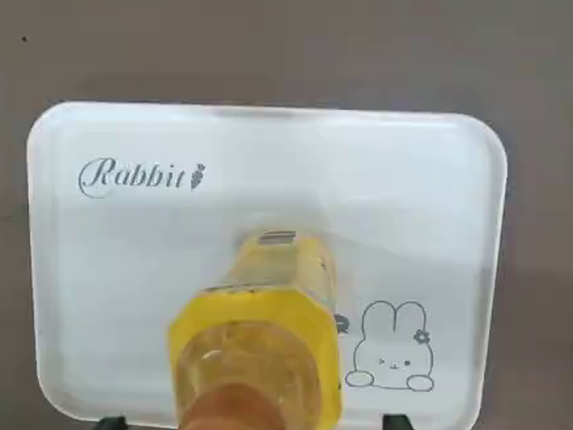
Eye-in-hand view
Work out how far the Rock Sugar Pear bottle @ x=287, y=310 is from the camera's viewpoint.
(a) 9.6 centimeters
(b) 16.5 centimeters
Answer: (b) 16.5 centimeters
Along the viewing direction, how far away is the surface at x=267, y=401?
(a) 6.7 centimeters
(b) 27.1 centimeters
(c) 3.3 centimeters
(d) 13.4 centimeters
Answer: (d) 13.4 centimeters
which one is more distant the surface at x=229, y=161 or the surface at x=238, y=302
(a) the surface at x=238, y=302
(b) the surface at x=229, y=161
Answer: (b) the surface at x=229, y=161
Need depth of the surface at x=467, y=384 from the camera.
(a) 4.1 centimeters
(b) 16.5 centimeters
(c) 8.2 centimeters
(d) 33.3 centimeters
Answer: (d) 33.3 centimeters
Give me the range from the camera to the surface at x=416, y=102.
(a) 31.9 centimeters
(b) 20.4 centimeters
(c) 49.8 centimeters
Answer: (a) 31.9 centimeters
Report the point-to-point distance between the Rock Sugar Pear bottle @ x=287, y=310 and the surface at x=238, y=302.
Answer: 1.6 centimeters
